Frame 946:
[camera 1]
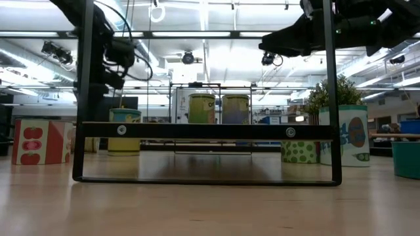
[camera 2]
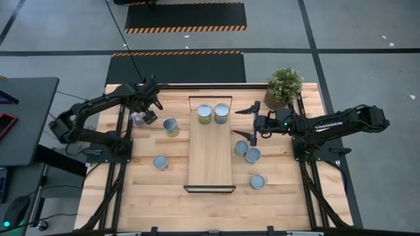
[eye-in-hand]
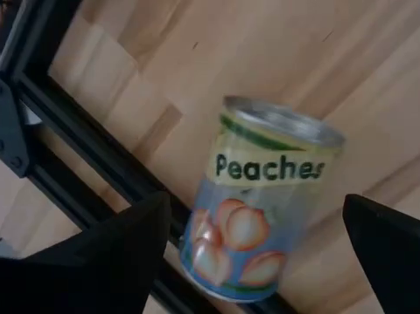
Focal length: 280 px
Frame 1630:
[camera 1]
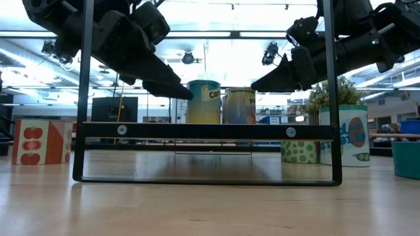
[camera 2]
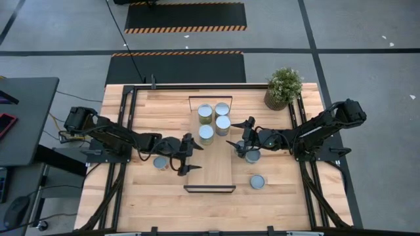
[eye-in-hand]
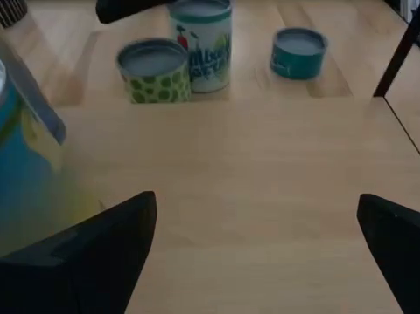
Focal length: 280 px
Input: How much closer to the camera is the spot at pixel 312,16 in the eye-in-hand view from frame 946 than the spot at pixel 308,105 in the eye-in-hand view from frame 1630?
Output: 8.5 cm
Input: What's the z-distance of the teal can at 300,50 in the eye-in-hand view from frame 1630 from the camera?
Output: ~31.5 cm
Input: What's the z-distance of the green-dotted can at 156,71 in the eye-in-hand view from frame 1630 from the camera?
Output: ~26.8 cm
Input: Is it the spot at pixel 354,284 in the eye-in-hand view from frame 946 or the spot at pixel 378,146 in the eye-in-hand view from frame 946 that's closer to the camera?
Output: the spot at pixel 378,146 in the eye-in-hand view from frame 946
